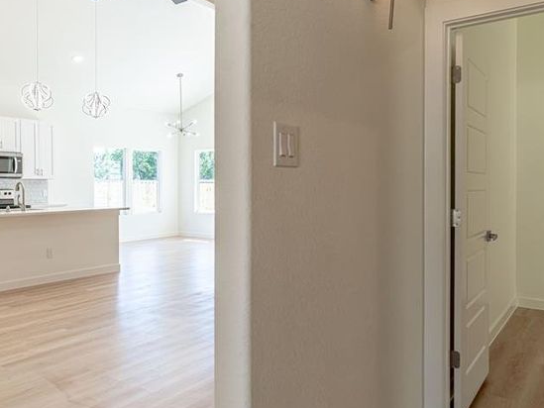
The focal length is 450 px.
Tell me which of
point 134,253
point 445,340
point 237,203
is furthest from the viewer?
point 134,253

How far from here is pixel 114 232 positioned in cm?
648

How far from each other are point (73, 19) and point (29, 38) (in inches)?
31.9

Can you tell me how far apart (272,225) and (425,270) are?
4.46ft

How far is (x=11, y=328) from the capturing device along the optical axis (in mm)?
3943

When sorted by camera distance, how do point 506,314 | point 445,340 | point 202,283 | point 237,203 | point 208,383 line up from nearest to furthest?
point 237,203 → point 445,340 → point 208,383 → point 506,314 → point 202,283

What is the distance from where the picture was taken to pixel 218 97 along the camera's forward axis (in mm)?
1234

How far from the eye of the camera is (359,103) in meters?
1.71

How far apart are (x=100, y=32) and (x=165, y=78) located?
221cm

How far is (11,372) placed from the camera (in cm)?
304

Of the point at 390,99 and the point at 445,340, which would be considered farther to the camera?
the point at 445,340

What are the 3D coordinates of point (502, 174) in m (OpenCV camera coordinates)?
(2.02, -0.27, 4.02)

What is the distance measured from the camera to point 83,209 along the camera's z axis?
6.02 metres

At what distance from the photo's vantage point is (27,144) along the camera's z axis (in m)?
7.65

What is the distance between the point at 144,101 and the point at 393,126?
839cm

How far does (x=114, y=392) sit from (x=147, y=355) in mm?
612

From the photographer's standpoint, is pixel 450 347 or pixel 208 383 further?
pixel 208 383

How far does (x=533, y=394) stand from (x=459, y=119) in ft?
5.72

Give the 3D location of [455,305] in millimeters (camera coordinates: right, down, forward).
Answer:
(947, 519, 2418)

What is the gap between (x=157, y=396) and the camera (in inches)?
109

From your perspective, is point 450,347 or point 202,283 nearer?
point 450,347

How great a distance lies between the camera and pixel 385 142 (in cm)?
193

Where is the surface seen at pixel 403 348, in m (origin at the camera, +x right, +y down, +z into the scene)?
(0.60, 0.66, 2.15)
